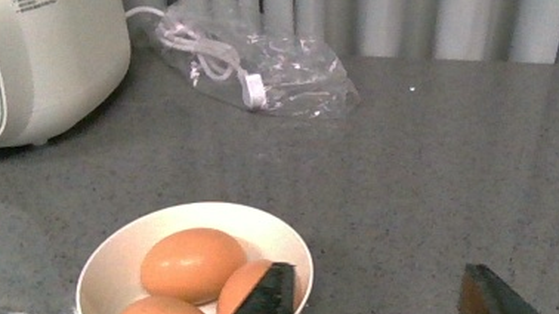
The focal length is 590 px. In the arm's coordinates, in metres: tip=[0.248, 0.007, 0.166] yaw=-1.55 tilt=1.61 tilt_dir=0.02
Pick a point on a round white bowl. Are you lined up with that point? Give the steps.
Round white bowl: at (113, 258)
Spot straight below the gripper: below the picture
Error right in the picture ≈ -0.122 m
Error up in the picture ≈ 0.175 m
Picture right, in the arm's axes = (cos(yaw), sin(yaw)) = (cos(-1.55), sin(-1.55)) = (0.021, -1.000)
Picture up, in the arm's axes = (-sin(yaw), cos(yaw)) = (1.000, 0.021)
Move = error right × picture right + error up × picture up = -0.122 × (0.021, -1.000) + 0.175 × (1.000, 0.021) = (0.172, 0.126) m
Goal = tip + move = (0.248, 0.007) + (0.172, 0.126) = (0.420, 0.133) m
Distance to move = √(0.172² + 0.126²) = 0.213 m
Lined up (within 0.02 m)? 0.213 ≥ 0.02, so no
